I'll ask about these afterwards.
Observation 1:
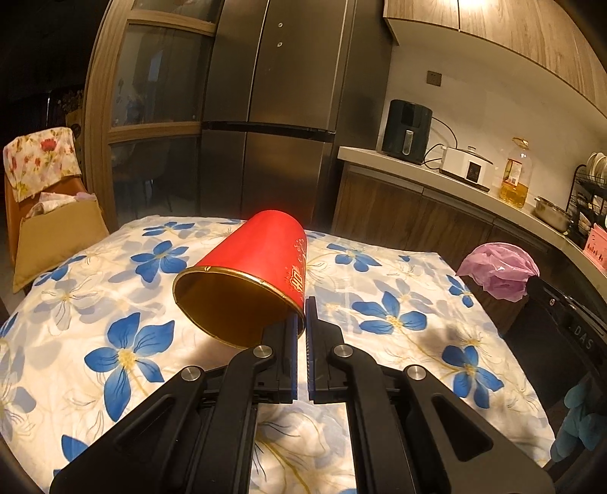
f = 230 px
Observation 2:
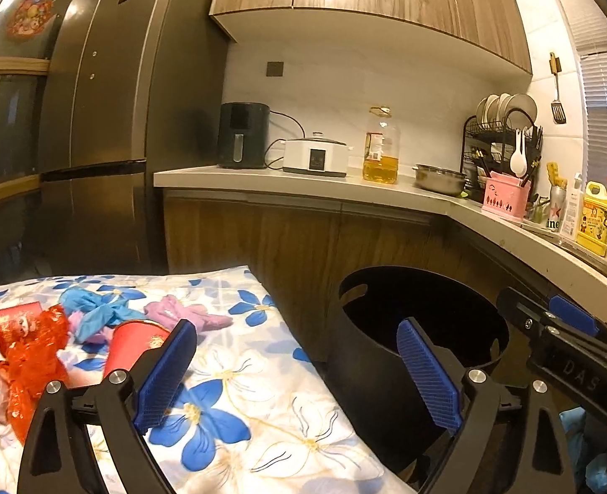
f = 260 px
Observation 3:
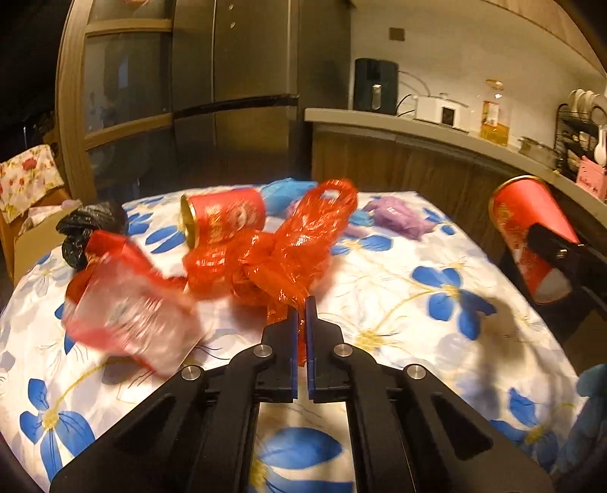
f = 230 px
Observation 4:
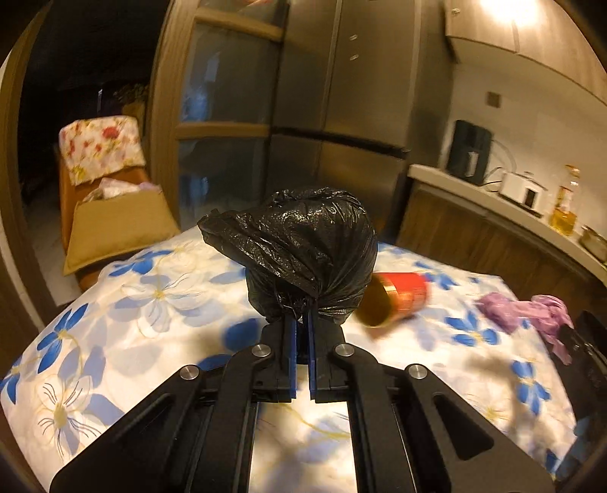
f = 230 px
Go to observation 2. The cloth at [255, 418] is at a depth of 7.7 inches.
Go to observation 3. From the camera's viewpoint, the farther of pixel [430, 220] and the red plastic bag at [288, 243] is pixel [430, 220].
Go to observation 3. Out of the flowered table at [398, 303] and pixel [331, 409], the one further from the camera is the flowered table at [398, 303].
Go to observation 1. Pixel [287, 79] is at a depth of 27.5 inches.
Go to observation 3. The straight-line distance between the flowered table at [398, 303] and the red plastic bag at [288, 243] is 4.2 inches.
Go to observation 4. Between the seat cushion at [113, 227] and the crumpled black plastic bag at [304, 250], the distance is 28.8 inches.
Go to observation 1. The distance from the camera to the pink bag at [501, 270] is 5.8 inches.
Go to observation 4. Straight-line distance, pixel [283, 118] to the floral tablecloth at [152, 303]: 42.5 inches.
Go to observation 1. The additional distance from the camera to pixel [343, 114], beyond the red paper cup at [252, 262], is 26.2 inches.
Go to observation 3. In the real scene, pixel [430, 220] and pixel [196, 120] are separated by 40.8 inches, point to point.
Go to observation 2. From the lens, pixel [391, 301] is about 15.3 inches away.
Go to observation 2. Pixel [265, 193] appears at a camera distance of 30.8 inches.
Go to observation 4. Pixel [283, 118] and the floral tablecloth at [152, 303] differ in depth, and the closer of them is the floral tablecloth at [152, 303].
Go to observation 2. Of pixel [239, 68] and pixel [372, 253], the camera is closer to pixel [372, 253].
